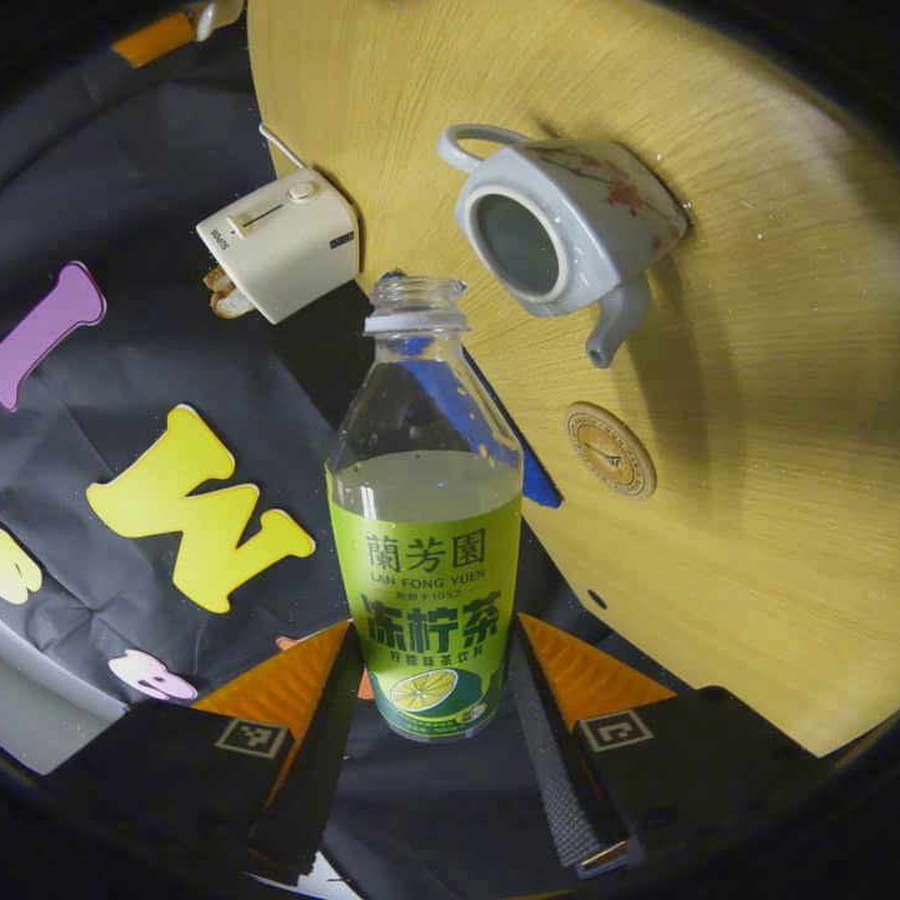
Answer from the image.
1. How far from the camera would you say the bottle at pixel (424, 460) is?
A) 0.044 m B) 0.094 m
B
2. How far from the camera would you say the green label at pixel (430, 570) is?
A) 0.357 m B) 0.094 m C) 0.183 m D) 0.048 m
B
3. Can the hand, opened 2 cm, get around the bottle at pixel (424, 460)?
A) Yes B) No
B
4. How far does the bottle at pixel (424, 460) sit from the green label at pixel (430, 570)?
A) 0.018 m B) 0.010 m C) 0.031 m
C
